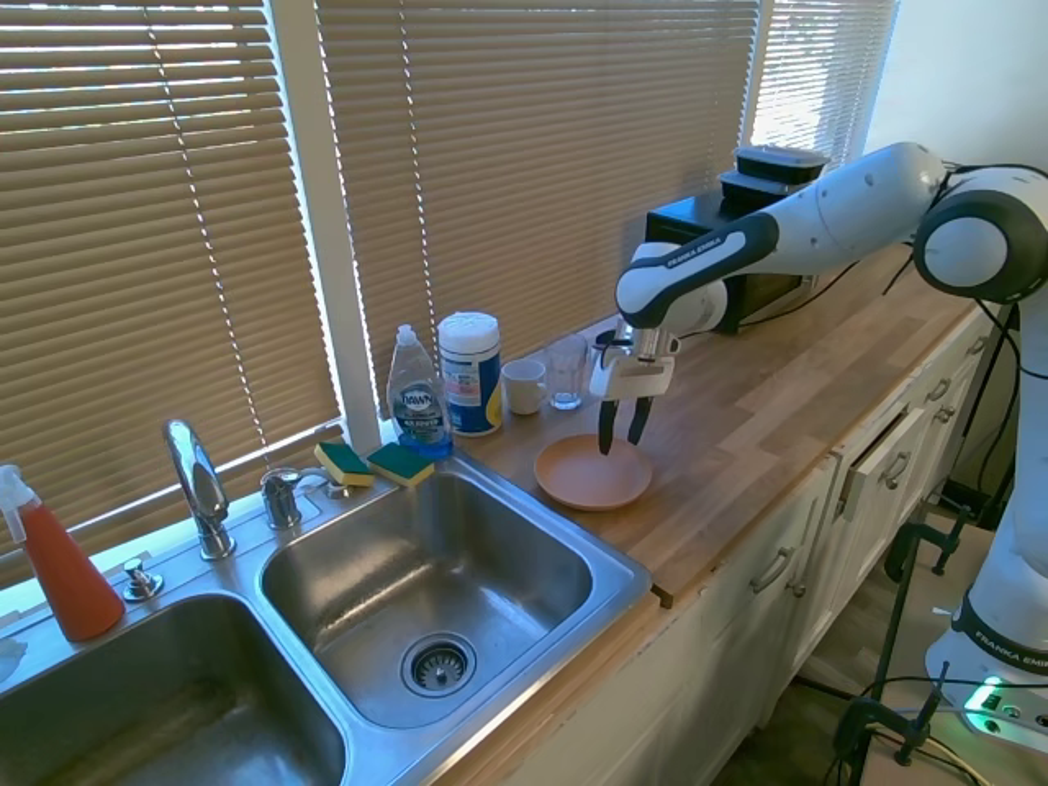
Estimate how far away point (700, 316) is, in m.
0.960
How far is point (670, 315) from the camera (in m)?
0.926
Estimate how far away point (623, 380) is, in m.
1.051
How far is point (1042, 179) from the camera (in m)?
0.674
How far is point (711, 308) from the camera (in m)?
0.963
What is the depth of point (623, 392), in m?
1.059
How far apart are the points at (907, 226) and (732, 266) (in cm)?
19.2
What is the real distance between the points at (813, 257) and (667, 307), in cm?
19.4
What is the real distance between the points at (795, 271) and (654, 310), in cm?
18.5
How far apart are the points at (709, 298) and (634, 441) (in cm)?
30.9
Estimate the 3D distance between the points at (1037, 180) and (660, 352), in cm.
52.1
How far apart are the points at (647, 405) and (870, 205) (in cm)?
50.6
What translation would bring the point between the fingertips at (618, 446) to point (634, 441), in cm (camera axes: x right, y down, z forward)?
3.3, -0.7, 2.5
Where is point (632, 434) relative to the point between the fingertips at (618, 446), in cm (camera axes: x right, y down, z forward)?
3.0, -1.8, 2.7
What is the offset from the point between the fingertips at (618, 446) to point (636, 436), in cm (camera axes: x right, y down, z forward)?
3.5, -1.5, 2.2
